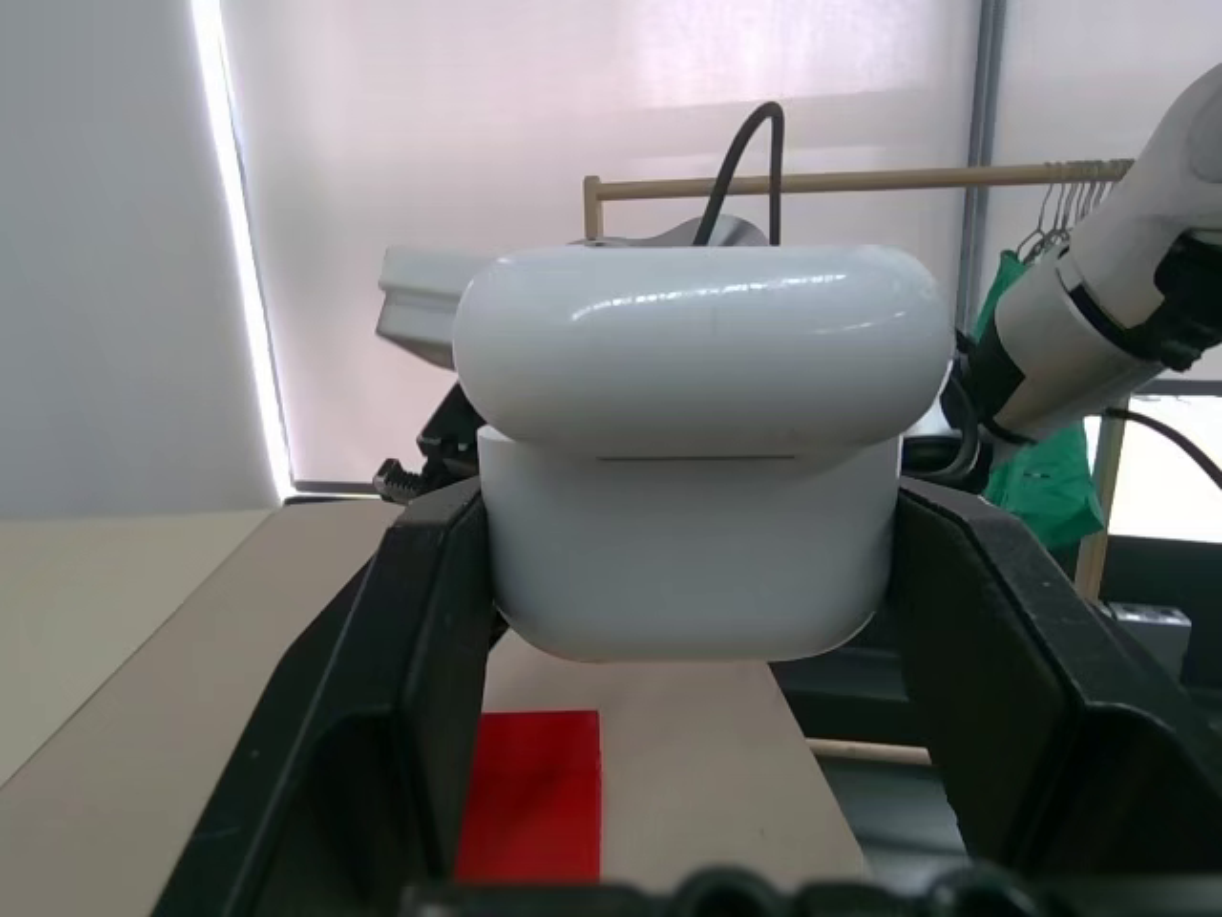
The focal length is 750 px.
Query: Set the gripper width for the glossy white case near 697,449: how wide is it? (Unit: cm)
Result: 4.8 cm
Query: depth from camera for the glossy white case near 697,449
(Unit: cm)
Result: 7.9 cm
